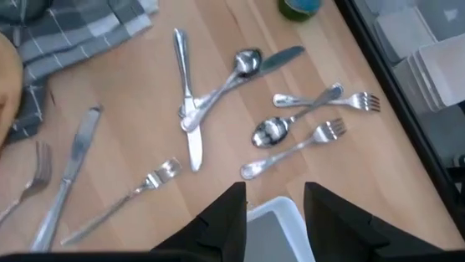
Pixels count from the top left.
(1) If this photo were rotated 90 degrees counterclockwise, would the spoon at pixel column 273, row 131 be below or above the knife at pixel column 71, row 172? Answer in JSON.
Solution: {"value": "above"}
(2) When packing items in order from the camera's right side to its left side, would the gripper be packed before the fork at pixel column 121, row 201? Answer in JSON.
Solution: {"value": "yes"}
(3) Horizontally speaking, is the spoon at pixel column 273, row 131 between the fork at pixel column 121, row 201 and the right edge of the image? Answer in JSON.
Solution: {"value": "yes"}
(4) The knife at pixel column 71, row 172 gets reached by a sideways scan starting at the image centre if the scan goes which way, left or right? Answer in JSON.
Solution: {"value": "left"}
